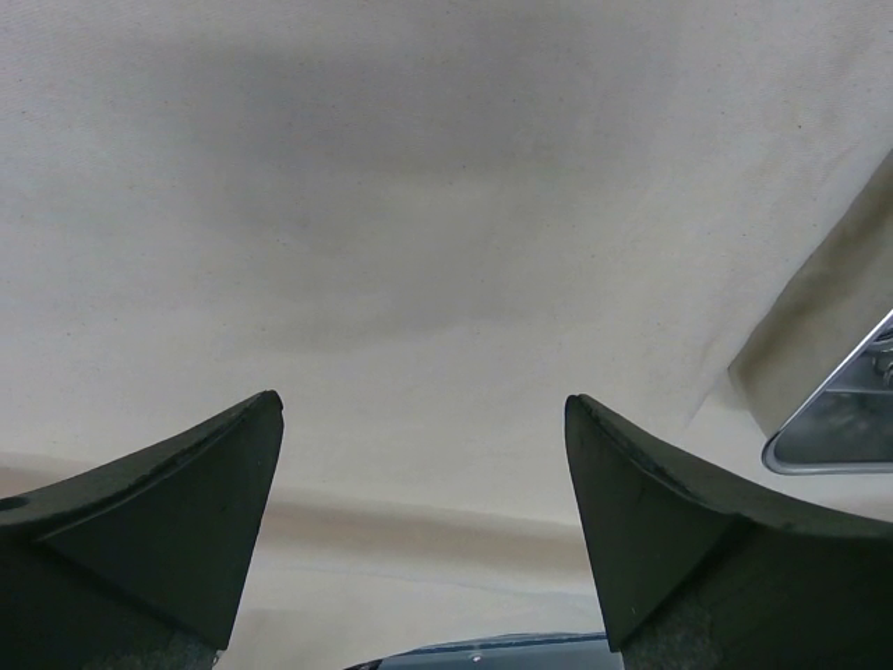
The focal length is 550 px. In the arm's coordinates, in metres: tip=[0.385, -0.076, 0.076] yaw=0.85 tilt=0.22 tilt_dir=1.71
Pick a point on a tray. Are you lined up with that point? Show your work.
Tray: at (837, 425)
Spot straight below the gripper: (408, 280)
Gap right in the picture ≈ 0.204 m
Gap up in the picture ≈ -0.093 m
Picture right, in the arm's axes = (cos(yaw), sin(yaw)) = (cos(0.85), sin(0.85)) = (0.660, 0.751)
Picture up, in the arm's axes = (-sin(yaw), cos(yaw)) = (-0.751, 0.660)
Move = gap right × picture right + gap up × picture up = 0.204 × (0.660, 0.751) + (-0.093) × (-0.751, 0.660) = (0.204, 0.092) m
New position = tip + move = (0.385, -0.076) + (0.204, 0.092) = (0.589, 0.016) m
Distance to move = √(0.204² + 0.092²) = 0.224 m
Lined up (within 0.02 m)? 0.224 ≥ 0.02, so no
